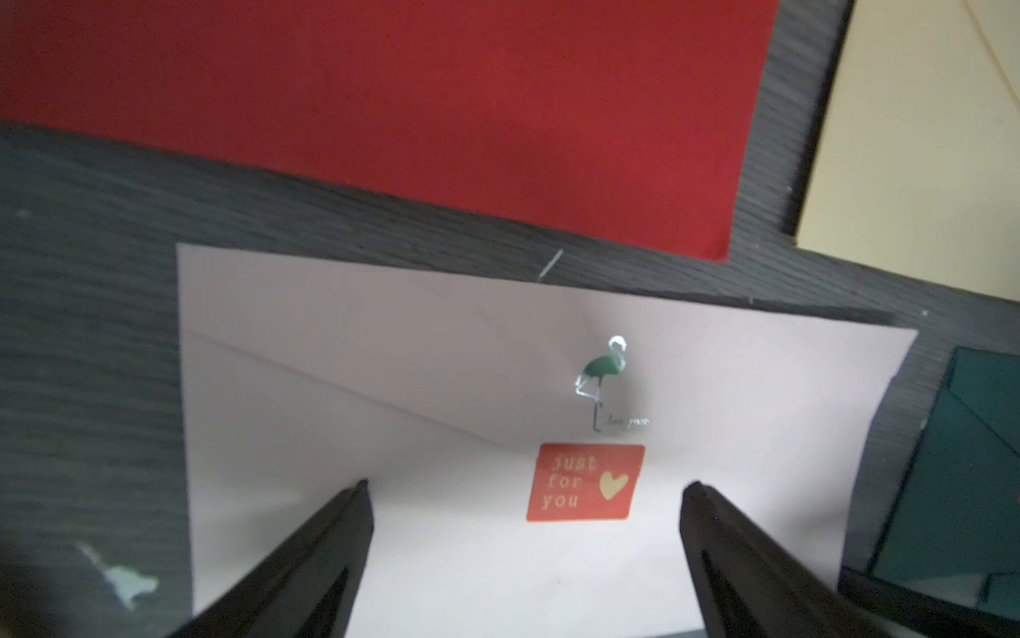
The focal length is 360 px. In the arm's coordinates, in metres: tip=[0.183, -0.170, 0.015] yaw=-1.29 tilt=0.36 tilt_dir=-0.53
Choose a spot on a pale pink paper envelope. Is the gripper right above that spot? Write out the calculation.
Pale pink paper envelope: at (386, 359)
Where the gripper would land: (511, 492)
Error right in the picture ≈ -0.030 m
Error up in the picture ≈ 0.040 m
Picture right, in the arm's axes = (cos(yaw), sin(yaw)) = (cos(-1.29), sin(-1.29)) = (0.277, -0.961)
Picture up, in the arm's axes = (-sin(yaw), cos(yaw)) = (0.961, 0.277)
Move = error right × picture right + error up × picture up = -0.030 × (0.277, -0.961) + 0.040 × (0.961, 0.277) = (0.030, 0.040) m
Goal = tip + move = (0.183, -0.170) + (0.030, 0.040) = (0.213, -0.130) m
Distance to move = √(0.030² + 0.040²) = 0.050 m
Lined up (within 0.02 m)? 0.050 ≥ 0.02, so no
